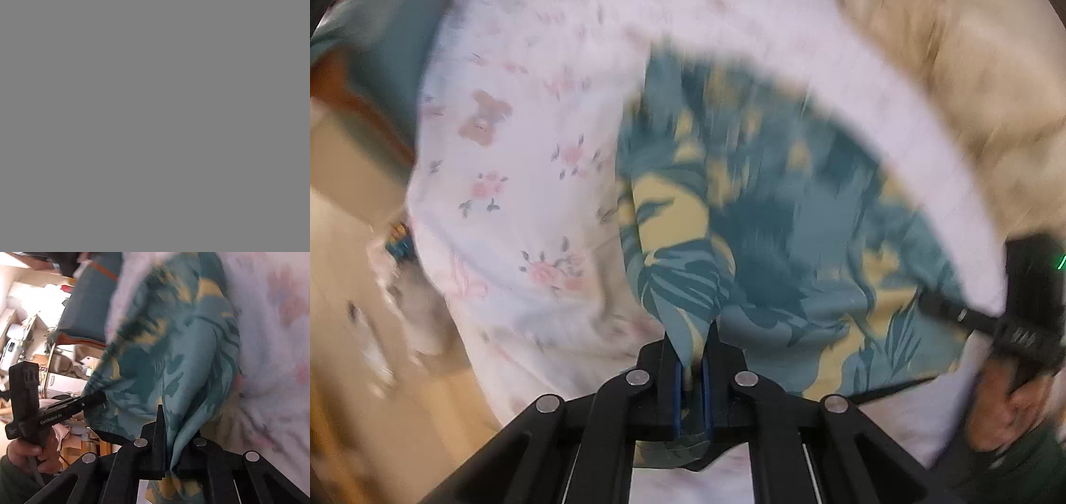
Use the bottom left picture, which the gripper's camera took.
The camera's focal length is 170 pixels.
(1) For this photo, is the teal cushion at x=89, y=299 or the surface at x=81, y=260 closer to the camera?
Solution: teal cushion at x=89, y=299
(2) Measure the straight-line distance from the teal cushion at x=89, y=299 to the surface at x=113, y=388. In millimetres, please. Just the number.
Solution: 498
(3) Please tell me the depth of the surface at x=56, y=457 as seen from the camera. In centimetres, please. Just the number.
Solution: 20.2
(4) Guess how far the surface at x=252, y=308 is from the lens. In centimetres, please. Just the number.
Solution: 17.7
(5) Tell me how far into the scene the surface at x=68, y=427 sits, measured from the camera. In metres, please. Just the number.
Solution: 1.546
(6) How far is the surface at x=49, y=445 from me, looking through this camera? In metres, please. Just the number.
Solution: 0.193
